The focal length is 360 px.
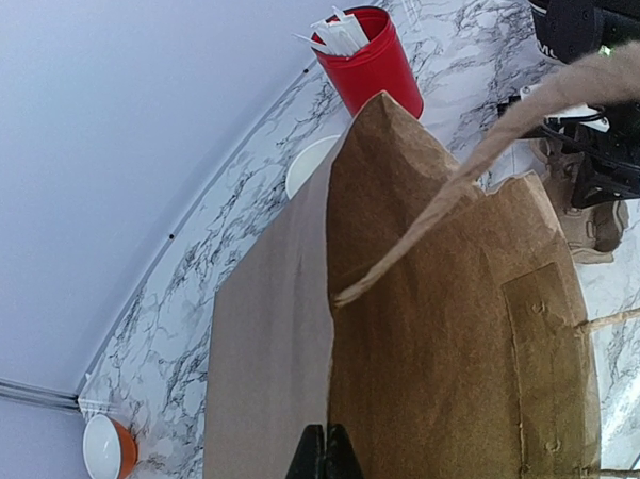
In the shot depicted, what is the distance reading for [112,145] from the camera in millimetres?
488

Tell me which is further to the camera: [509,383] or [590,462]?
[509,383]

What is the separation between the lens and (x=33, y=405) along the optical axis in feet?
1.672

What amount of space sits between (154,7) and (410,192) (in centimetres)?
50.4

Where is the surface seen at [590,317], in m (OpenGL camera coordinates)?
(0.265, -0.074, -0.278)

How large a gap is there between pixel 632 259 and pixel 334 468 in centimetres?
38.2

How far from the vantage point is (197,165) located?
24.05 inches

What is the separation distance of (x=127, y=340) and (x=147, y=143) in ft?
1.124

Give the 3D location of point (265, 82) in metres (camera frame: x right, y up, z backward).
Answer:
(-0.101, 0.294, -0.626)

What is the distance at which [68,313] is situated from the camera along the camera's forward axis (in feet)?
1.774

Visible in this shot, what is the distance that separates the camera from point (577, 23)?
154 millimetres

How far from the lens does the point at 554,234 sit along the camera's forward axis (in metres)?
0.160

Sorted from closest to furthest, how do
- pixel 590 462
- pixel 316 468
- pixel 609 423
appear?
pixel 316 468
pixel 590 462
pixel 609 423

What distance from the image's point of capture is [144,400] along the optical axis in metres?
0.487

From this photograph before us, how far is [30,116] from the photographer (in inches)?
14.77

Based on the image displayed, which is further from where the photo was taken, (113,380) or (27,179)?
(113,380)

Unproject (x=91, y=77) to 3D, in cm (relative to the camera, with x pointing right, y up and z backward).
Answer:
(-33.2, 23.9, -41.5)

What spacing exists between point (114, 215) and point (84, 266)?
4.25 inches

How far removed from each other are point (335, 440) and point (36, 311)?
2.152ft

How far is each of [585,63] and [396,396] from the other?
0.251m

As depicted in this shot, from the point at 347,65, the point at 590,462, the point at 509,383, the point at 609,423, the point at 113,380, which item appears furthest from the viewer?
the point at 113,380

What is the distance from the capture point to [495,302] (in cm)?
18.6

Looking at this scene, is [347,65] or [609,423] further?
[347,65]
